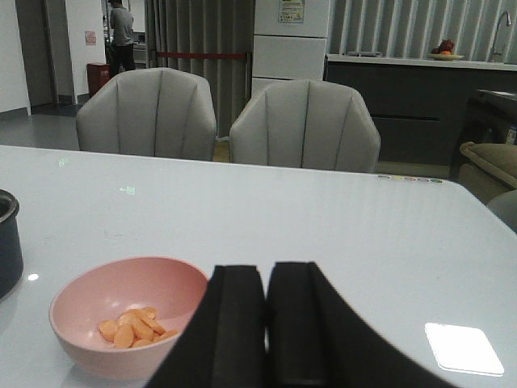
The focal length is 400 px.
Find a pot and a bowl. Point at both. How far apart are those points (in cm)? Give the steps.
Pot: at (11, 263), depth ≈ 42.7 cm
Bowl: at (170, 284), depth ≈ 41.1 cm
Difference in the image plane ≈ 17.2 cm
Depth difference = 42.7 − 41.1 = 1.6 cm
Distance = √(difference in the image plane² + depth difference²) = √(17.2² + 1.6²) = 17.3 cm
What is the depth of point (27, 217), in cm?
61.6
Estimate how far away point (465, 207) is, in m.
0.743
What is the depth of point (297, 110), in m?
1.349
